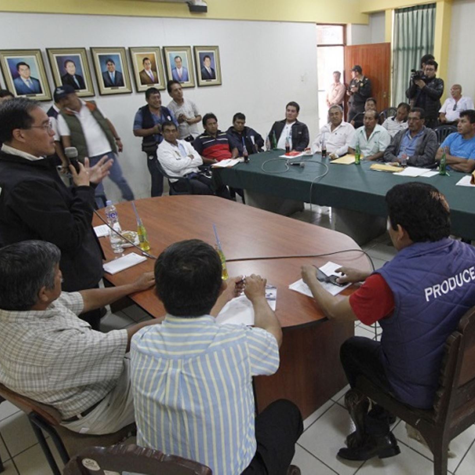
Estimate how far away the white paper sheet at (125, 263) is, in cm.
213.7
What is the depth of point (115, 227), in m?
2.519
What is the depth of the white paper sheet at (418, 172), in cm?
351.4
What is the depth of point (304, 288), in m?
1.730
